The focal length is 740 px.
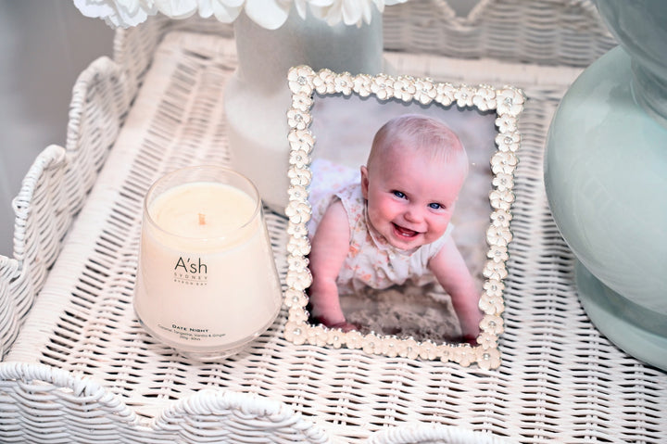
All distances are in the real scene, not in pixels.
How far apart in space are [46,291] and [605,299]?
0.48m

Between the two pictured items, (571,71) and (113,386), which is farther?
(571,71)

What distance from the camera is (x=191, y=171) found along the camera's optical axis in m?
0.58

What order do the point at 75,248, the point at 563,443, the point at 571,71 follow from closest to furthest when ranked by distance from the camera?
1. the point at 563,443
2. the point at 75,248
3. the point at 571,71

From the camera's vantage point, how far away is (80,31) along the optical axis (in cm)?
81

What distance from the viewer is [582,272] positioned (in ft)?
2.13

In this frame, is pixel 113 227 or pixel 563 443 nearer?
pixel 563 443

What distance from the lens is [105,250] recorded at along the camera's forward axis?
2.23 feet

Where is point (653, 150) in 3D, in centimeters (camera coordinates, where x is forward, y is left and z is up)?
(47, -20, 5)

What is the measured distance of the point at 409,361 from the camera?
0.60 meters

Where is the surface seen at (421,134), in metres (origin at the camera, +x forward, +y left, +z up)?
(0.54, -0.06, 0.06)

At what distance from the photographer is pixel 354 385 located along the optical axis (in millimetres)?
581

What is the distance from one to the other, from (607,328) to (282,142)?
0.32 m

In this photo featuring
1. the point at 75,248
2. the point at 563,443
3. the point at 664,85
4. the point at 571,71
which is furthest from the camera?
the point at 571,71

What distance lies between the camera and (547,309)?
646 millimetres

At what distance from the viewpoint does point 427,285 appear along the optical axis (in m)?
0.59

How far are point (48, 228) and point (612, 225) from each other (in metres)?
0.47

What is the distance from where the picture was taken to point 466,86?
545 millimetres

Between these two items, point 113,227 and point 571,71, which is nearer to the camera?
point 113,227

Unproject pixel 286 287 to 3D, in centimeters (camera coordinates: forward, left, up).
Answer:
(66, 4, -6)

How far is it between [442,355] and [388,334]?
0.05m

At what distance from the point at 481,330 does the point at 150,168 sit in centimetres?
38

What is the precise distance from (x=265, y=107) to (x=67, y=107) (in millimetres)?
276
